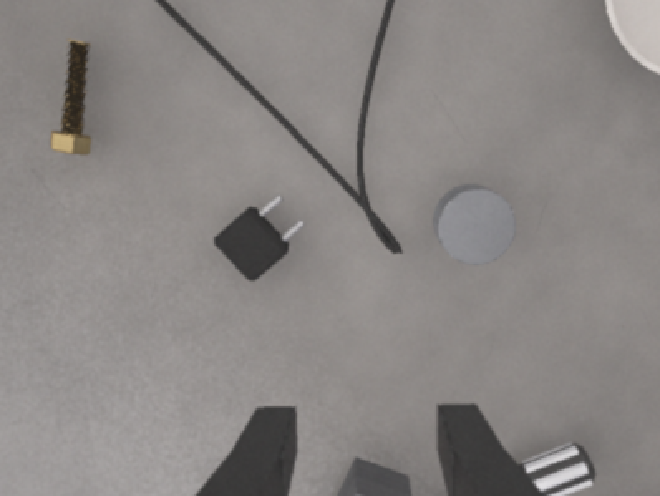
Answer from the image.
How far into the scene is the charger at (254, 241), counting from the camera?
Roughly 33.6 centimetres
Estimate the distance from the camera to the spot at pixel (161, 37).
Roughly 32.8 centimetres
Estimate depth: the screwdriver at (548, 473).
Roughly 35.6 centimetres
